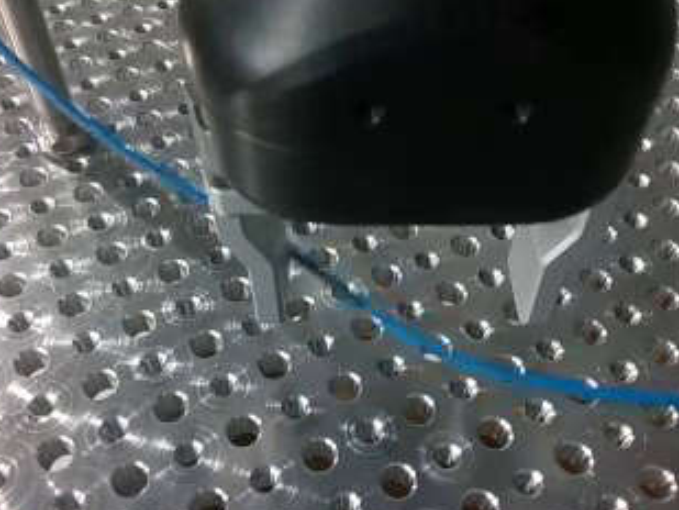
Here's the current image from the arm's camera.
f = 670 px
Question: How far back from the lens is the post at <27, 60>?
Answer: 20.4 centimetres

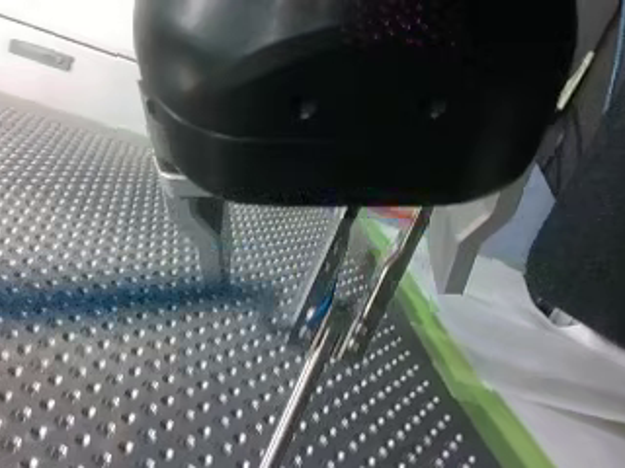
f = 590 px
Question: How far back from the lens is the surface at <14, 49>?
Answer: 111.4 centimetres

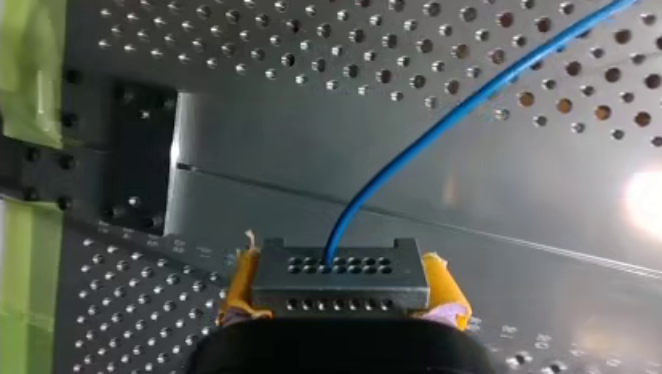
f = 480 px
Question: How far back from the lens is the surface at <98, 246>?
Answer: 34.8 centimetres

